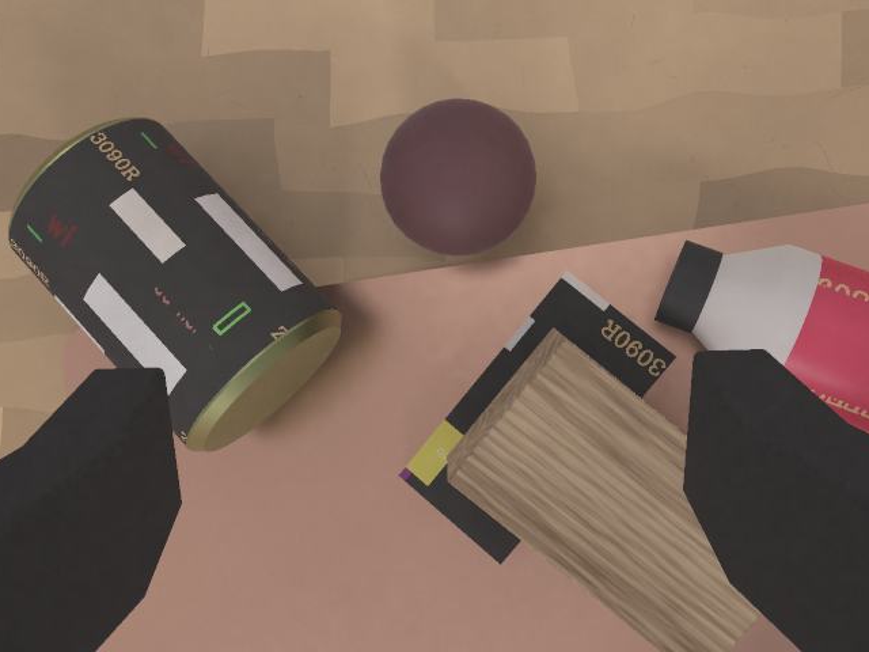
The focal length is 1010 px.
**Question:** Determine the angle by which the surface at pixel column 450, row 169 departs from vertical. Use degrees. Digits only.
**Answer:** 83

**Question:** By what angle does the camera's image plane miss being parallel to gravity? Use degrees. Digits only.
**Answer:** 80

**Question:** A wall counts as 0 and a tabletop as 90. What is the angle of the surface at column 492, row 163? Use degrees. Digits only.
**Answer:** 56

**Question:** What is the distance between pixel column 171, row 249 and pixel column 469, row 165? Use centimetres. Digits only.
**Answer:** 10.5

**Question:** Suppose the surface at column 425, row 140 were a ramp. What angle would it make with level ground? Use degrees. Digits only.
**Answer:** 24

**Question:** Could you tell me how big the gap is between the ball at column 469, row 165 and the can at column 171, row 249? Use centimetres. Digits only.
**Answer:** 3.7

